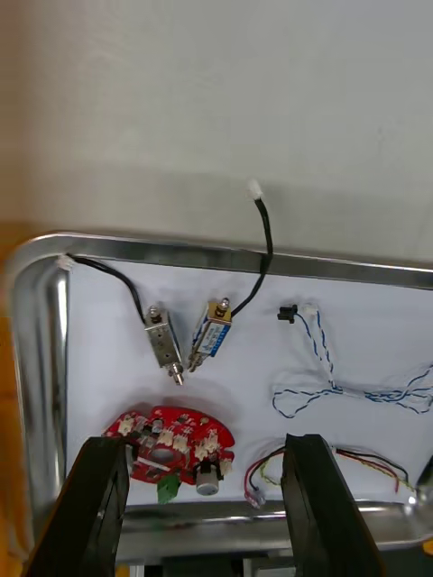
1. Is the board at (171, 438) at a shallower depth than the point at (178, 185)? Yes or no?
no
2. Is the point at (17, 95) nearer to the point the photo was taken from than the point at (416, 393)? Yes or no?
yes
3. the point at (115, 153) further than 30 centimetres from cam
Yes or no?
no
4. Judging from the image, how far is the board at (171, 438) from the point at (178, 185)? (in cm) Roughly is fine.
16 centimetres
